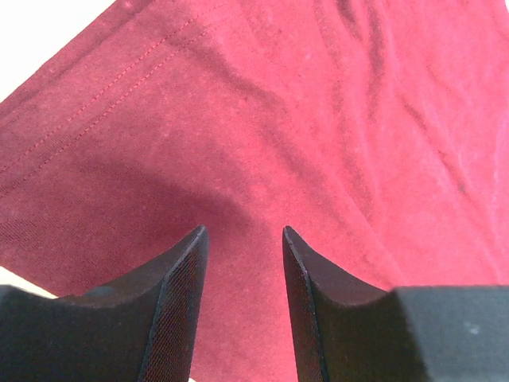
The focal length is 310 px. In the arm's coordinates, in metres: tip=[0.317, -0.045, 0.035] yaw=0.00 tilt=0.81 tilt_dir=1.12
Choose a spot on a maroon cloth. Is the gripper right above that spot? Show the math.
Maroon cloth: at (347, 121)
Where the gripper would land: (230, 225)
Offset right in the picture: about 0.074 m
Offset up in the picture: about 0.056 m
Picture right, in the arm's axes = (cos(yaw), sin(yaw)) = (cos(0.00), sin(0.00)) = (1.000, 0.000)
Picture up, in the arm's axes = (-sin(yaw), cos(yaw)) = (0.000, 1.000)
Move = offset right * picture right + offset up * picture up = 0.074 * (1.000, 0.000) + 0.056 * (0.000, 1.000) = (0.074, 0.056) m
Goal = tip + move = (0.317, -0.045) + (0.074, 0.056) = (0.391, 0.011) m
Length of the move = sqrt(0.074^2 + 0.056^2) = 0.093 m
Lined up (within 0.02 m)? 0.093 >= 0.02, so no
